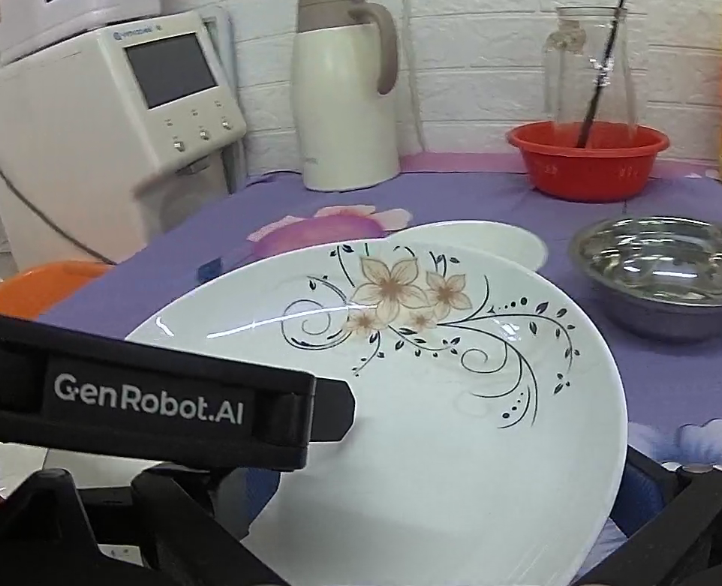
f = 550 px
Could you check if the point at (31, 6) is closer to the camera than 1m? Yes
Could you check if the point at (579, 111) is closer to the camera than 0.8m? Yes
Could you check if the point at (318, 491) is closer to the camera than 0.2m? Yes
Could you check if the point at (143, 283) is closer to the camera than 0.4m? No
